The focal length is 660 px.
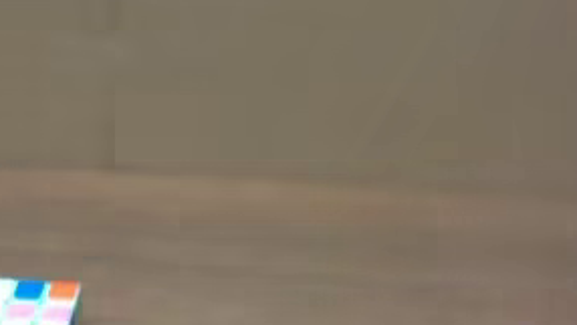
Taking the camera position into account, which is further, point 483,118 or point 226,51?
point 483,118

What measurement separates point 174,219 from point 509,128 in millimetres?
327

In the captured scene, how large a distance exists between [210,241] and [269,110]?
15.1 cm

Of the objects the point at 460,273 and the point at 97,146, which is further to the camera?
the point at 97,146

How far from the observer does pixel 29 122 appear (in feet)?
1.98

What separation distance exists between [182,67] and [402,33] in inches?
7.90

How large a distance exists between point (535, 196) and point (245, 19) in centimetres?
33.0

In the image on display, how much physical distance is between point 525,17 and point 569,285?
23.5 cm

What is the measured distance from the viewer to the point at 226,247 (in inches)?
20.88

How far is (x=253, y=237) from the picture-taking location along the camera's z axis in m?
0.55

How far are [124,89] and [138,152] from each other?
0.212 feet

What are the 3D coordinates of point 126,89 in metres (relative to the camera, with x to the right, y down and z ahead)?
(-0.154, -0.068, 0.600)

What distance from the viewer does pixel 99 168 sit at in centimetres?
62.9

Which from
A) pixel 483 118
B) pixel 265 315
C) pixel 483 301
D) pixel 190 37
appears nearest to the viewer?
pixel 265 315

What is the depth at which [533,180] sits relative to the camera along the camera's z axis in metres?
0.68

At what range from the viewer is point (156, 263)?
496mm

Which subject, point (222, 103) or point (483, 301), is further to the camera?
point (222, 103)

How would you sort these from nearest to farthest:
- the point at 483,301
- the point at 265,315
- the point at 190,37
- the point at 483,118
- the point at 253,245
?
1. the point at 265,315
2. the point at 483,301
3. the point at 253,245
4. the point at 190,37
5. the point at 483,118

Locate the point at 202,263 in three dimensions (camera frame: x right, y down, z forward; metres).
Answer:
(-0.067, 0.077, 0.504)

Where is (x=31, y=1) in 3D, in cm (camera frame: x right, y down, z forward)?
(-23.3, -14.6, 55.9)

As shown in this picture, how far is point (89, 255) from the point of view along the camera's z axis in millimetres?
493

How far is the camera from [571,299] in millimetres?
520

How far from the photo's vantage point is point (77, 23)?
1.875ft
